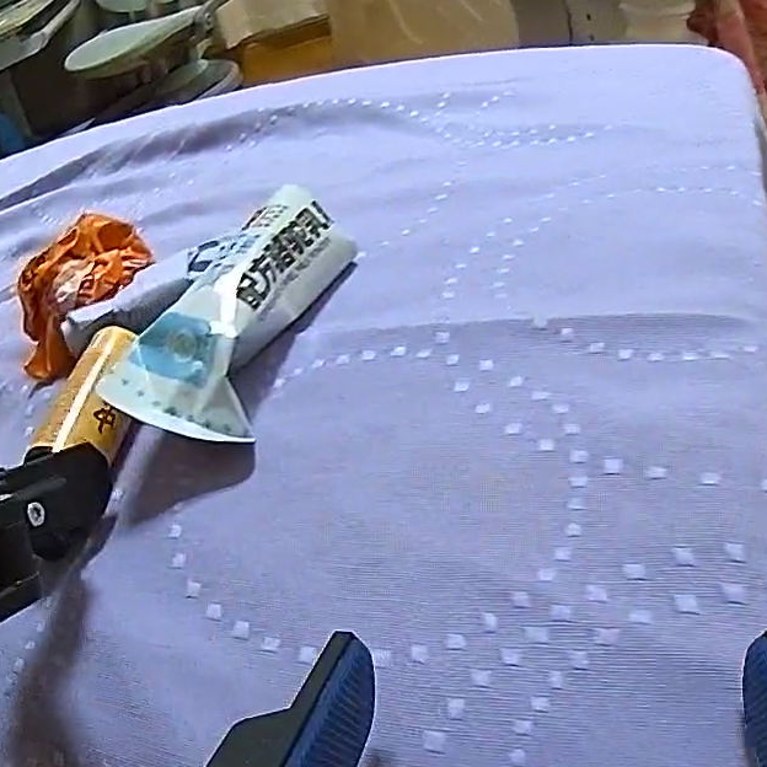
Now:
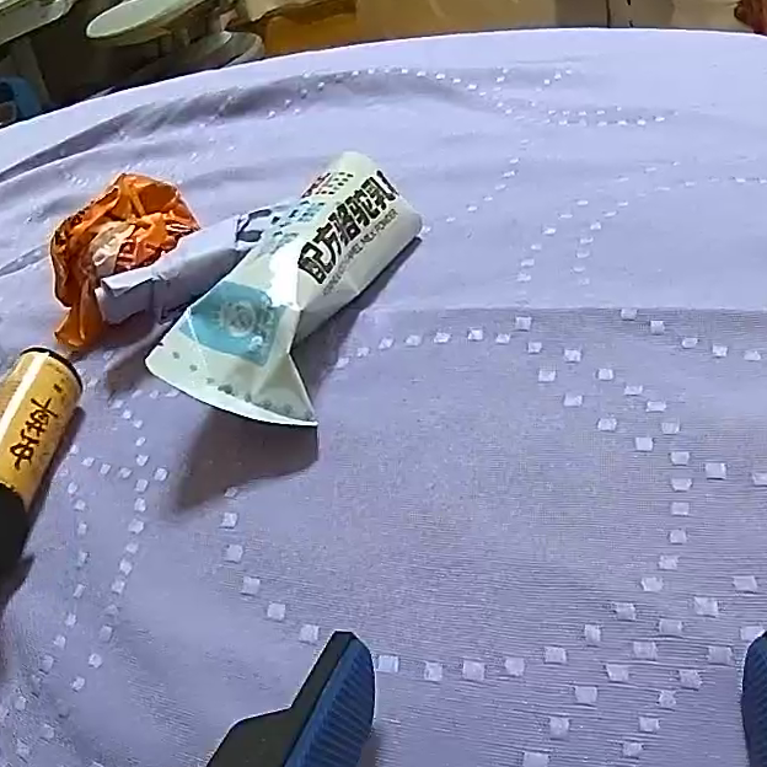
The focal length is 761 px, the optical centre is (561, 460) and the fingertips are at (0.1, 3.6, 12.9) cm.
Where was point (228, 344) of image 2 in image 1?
[172, 370]
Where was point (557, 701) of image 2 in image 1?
[456, 684]
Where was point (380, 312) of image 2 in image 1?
[315, 334]
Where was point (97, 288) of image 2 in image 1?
[62, 322]
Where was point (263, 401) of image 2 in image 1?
[205, 421]
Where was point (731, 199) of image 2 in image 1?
[651, 207]
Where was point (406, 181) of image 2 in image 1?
[344, 208]
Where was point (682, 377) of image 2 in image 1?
[588, 381]
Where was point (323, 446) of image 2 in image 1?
[259, 460]
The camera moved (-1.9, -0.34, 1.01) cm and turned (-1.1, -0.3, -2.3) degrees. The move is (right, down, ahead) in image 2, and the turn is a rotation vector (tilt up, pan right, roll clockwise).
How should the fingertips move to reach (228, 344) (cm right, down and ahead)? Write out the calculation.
In image 1: (172, 370)
Lens distortion: too large to triangulate
Depth by eye ≈ 16.4 cm
Right of the camera ≈ -7.8 cm
Down from the camera ≈ -2.7 cm
From the fingertips = (right, down, depth) − fingertips = (-7.8, -2.7, 16.4) − (0.1, 3.6, 12.9) = (-7.9, -6.3, 3.5) cm
Between the fingers? no
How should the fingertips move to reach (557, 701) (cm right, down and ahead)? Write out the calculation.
In image 1: (456, 684)
Lens distortion: small
Corrected for the turn = (456, 684) rotated by (1.1, 0.3, 2.3) degrees = (452, 664)
Parallax in x = 452 − 557 = -105 px
Pixels from centre = 452 − 561 = -109 px
Depth = (focal length × move right − pixels from centre × move ahead) ÷ parallax = (761 × (-1.9) − (-109) × 1.01) ÷ (-105) = (-1445.9 − (-110.09)) ÷ (-105) = -1335.81 ÷ (-105) = 12.7 cm
Right of the camera = (x − centre x) × depth ÷ focal length = (557 − 561) × 12.7 ÷ 761 = -0.1 cm
Down from the camera = (y − centre y) × depth ÷ focal length = (701 − 460) × 12.7 ÷ 761 = 4.0 cm
From the fingertips = (right, down, depth) − fingertips = (-0.1, 4.0, 12.7) − (0.1, 3.6, 12.9) = (-0.2, 0.4, -0.2) cm
Between the fingers? yes
